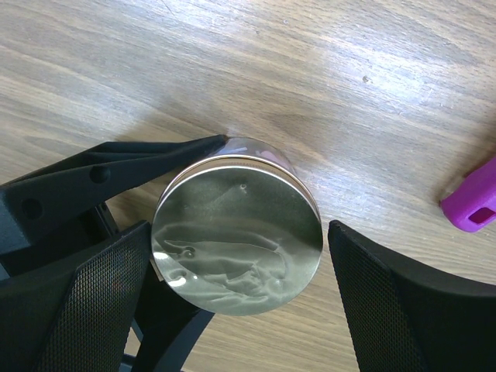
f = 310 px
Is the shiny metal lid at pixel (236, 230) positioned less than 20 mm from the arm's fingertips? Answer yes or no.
Yes
